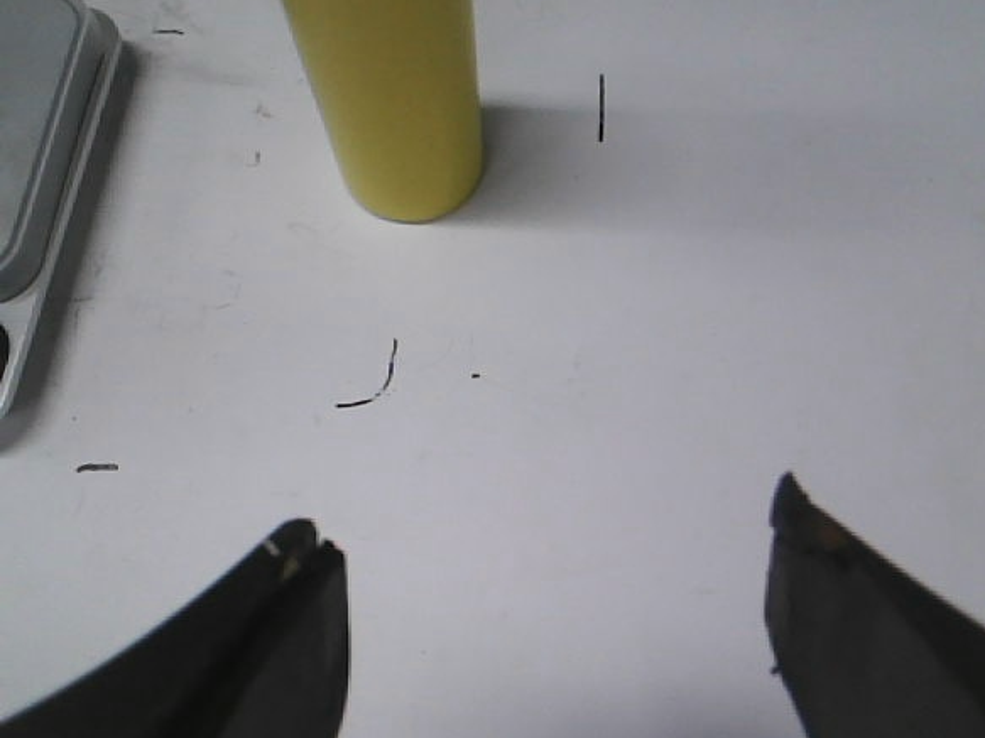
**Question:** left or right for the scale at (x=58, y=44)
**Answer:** left

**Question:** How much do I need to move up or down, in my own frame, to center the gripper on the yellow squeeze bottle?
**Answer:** 7.3 centimetres up

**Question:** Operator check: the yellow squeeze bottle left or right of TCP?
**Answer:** left

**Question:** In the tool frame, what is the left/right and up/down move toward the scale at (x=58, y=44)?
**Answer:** 20.5 centimetres left, 6.6 centimetres up

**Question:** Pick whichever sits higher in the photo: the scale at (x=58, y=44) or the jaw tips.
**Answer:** the scale at (x=58, y=44)

